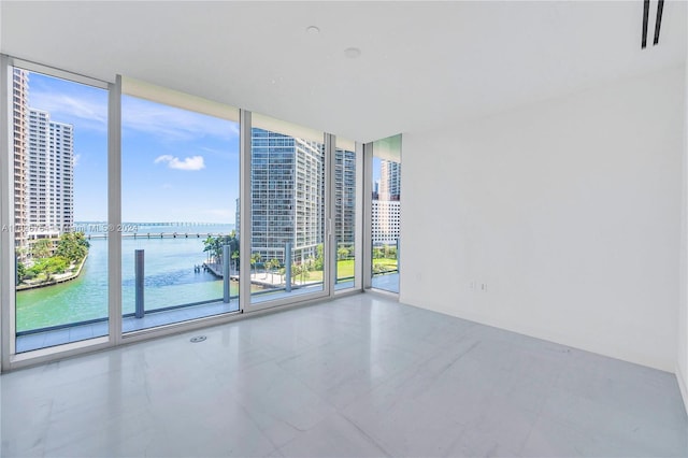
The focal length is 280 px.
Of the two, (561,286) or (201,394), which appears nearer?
(201,394)

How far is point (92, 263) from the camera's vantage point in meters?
2.89

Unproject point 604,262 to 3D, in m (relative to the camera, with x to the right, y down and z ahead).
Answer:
(2.57, 0.33, 2.80)

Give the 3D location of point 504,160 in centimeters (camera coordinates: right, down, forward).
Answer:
(198, -84, 350)

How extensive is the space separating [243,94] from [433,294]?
3.64 m

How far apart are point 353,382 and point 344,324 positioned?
1.34 meters

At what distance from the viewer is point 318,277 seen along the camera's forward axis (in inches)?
189

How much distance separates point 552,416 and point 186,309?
407cm

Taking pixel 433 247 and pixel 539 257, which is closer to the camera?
pixel 539 257

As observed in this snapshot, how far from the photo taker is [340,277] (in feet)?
17.6

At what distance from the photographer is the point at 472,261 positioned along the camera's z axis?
3793mm

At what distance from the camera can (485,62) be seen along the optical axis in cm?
248

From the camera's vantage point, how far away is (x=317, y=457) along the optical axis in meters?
1.53

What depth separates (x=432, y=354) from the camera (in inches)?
109

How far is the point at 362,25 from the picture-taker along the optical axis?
2043mm

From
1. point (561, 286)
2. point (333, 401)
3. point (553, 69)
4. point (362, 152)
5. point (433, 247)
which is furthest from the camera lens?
point (362, 152)

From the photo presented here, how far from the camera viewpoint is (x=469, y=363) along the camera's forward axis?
2.59 metres

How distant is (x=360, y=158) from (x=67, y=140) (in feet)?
12.9

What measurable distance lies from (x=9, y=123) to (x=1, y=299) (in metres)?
1.52

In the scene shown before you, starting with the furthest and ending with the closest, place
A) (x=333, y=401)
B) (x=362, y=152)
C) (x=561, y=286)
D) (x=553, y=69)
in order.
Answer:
(x=362, y=152)
(x=561, y=286)
(x=553, y=69)
(x=333, y=401)

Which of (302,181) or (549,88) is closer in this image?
(549,88)

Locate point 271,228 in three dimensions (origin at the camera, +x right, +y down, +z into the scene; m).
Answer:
(-1.08, -0.01, 4.21)

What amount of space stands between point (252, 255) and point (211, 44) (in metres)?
2.48
